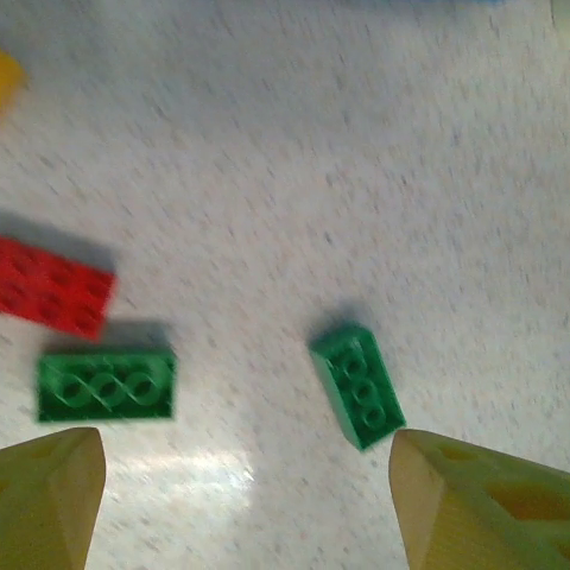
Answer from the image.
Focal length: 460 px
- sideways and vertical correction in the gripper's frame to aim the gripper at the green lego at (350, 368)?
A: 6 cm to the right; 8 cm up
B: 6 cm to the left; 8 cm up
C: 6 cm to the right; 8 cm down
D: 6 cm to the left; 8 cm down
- C
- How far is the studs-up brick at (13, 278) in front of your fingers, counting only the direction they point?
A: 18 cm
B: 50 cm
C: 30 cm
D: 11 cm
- D
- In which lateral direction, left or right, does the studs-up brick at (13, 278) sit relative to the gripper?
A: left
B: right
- A
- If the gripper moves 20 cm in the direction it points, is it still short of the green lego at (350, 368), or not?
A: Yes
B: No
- B
